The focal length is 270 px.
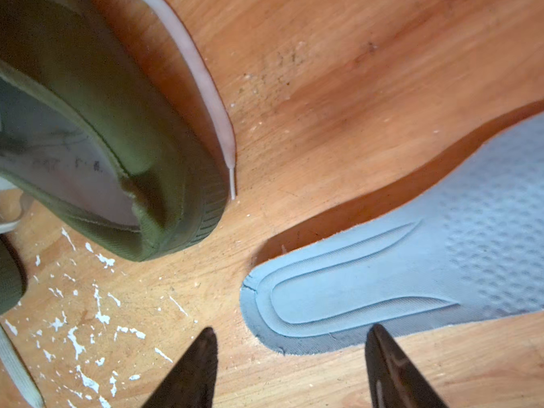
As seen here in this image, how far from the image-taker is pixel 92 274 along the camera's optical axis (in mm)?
257

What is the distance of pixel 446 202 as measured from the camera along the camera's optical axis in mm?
133

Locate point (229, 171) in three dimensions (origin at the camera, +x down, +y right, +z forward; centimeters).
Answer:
(-2.1, -2.7, 18.1)

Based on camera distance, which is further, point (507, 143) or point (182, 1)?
point (182, 1)

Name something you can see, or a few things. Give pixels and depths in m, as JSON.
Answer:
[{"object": "loose insole", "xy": [501, 223], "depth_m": 0.129}]

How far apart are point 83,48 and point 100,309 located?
20.8cm

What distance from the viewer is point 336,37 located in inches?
5.55

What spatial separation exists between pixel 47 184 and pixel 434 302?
231mm

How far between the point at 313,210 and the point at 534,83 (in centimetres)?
12.6

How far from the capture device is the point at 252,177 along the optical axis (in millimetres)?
179

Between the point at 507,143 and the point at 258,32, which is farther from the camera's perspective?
the point at 258,32

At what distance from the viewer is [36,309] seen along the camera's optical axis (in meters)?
0.298

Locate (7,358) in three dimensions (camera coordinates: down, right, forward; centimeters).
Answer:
(15.7, -28.8, 33.4)

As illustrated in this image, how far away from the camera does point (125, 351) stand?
263mm

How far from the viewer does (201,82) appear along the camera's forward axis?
17.2cm

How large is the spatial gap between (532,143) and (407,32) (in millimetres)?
78

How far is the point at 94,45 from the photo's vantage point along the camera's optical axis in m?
0.153

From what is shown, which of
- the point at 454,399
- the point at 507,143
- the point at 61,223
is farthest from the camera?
the point at 61,223
